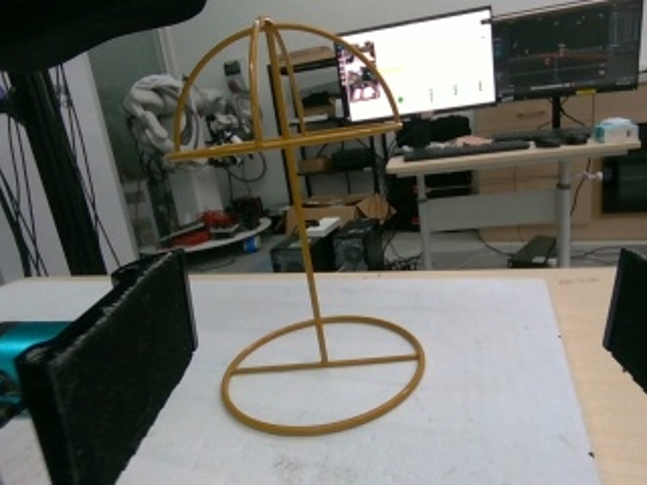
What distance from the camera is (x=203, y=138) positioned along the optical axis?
3.158 m

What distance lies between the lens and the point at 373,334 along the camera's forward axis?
1.269 ft

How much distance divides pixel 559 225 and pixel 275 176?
2300 millimetres

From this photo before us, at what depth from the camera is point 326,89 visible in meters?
3.230

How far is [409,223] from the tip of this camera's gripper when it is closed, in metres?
2.931

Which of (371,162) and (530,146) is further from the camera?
(371,162)

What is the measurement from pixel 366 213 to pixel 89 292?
2164mm

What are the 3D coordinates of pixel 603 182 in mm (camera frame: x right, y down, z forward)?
(1484, -316, 2224)

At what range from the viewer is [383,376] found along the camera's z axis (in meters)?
0.324

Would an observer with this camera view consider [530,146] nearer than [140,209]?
Yes

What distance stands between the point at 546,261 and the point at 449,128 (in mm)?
847

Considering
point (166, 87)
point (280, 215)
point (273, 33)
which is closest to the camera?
point (273, 33)

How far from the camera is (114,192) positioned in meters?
2.237

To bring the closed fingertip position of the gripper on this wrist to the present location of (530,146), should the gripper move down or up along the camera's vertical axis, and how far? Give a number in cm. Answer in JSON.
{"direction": "up", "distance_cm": 34.1}

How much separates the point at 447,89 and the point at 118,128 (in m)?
2.222

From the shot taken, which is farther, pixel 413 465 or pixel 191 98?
pixel 191 98

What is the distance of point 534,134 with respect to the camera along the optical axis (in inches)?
63.34

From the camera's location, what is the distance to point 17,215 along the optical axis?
1.233 metres

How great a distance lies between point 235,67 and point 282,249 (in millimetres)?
2219

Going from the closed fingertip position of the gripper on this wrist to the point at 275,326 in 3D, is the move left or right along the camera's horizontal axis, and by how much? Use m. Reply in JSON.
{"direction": "left", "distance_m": 0.062}

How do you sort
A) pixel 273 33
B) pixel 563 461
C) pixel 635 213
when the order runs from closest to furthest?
pixel 563 461 → pixel 273 33 → pixel 635 213

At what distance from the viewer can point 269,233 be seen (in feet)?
11.366

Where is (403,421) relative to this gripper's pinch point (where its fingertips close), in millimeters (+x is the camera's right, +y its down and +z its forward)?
(34, 106, 160)

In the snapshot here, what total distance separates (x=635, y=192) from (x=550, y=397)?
2.436 metres

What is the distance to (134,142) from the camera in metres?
2.962

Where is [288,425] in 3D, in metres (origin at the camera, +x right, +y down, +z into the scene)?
(-0.023, 0.119, 0.288)

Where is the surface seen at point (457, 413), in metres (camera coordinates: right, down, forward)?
(0.085, 0.108, 0.271)
